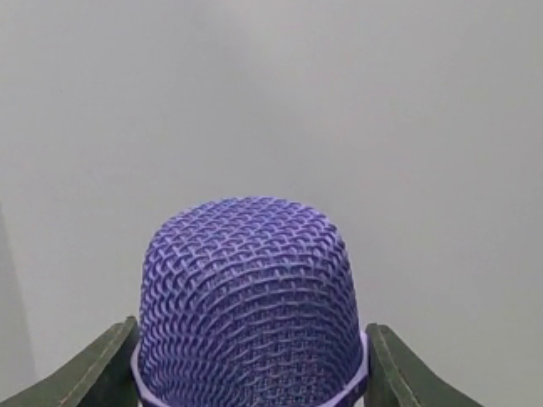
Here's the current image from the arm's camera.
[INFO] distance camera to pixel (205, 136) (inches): 29.1
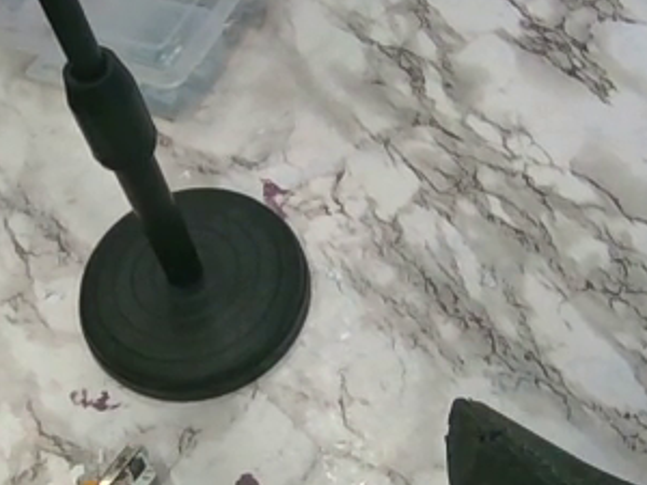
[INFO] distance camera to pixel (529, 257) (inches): 15.5
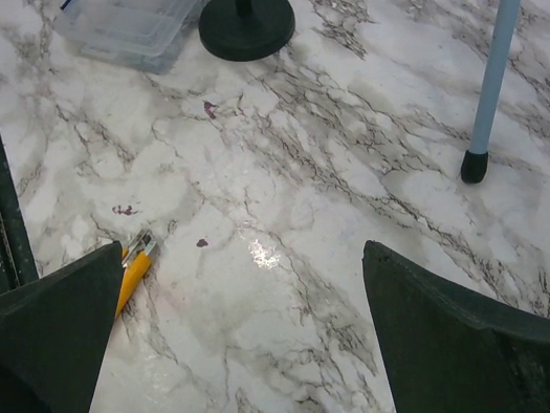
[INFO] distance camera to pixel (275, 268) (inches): 13.4
